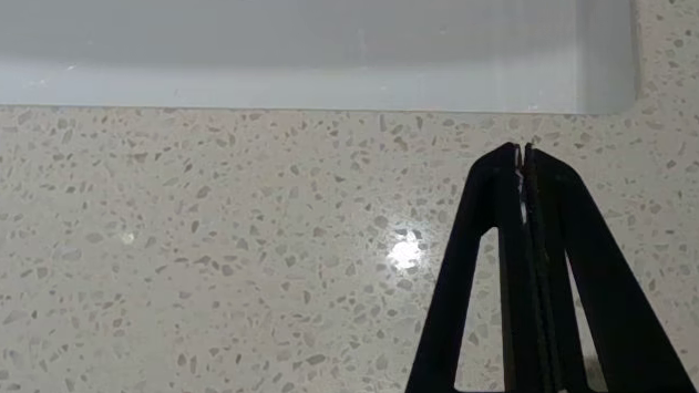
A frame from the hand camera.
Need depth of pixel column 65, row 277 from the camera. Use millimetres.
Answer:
253
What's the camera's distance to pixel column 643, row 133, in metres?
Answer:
0.231
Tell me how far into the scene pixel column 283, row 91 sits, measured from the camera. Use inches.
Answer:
17.5
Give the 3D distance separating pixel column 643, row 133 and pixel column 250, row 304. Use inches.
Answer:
5.6
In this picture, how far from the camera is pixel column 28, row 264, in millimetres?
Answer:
260
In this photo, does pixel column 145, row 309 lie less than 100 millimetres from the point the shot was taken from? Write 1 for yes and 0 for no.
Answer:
0
